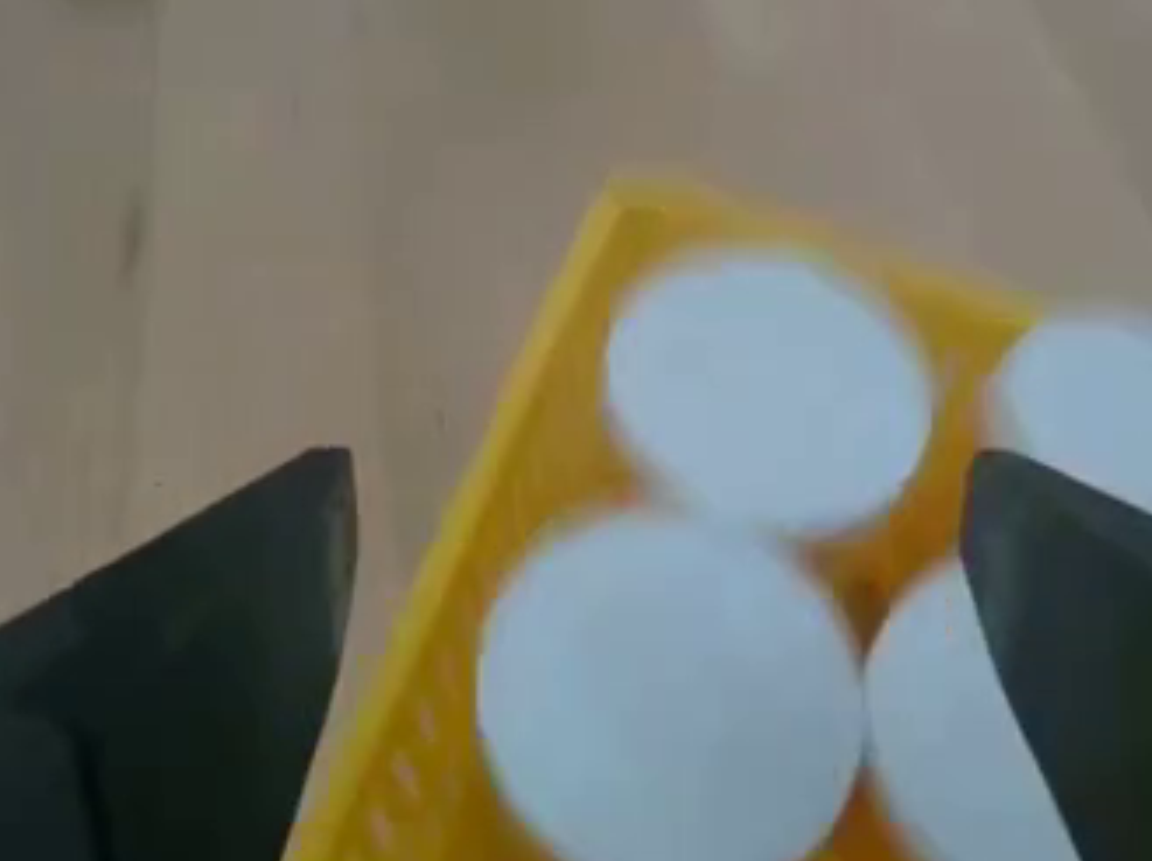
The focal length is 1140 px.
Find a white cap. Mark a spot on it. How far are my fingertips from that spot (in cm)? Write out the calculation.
Where the fingertips would meet: at (667, 531), depth ≈ 10.9 cm
White cap: at (667, 666), depth ≈ 12.6 cm
Ahead = object depth − fingertip depth = 12.6 − 10.9 = 1.7 cm
Right of the fingertips ≈ 0.2 cm
Down from the fingertips ≈ 1.8 cm
Distance = √(ahead² + right² + down²) = √(1.7² + 0.2² + 1.8²) = 2.5 cm
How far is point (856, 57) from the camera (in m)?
0.293
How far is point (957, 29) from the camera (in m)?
0.303
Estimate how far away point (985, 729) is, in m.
0.127
